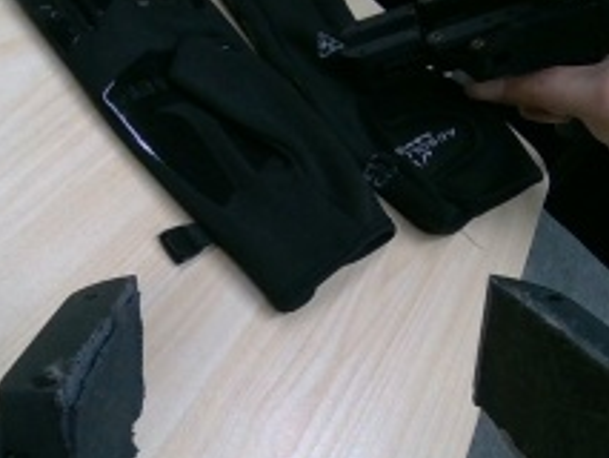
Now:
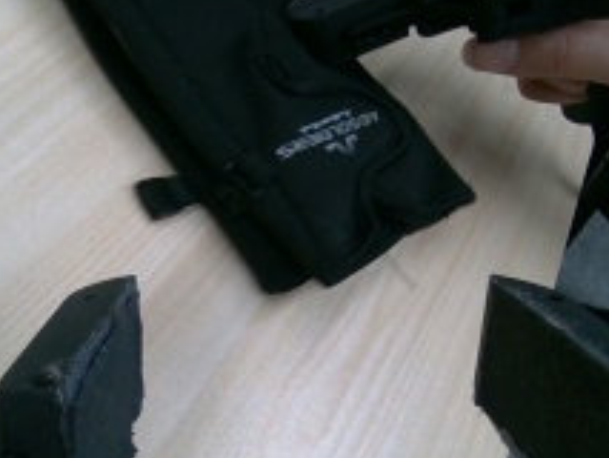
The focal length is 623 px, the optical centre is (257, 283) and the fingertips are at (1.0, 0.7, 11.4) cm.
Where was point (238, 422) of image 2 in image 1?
[218, 439]
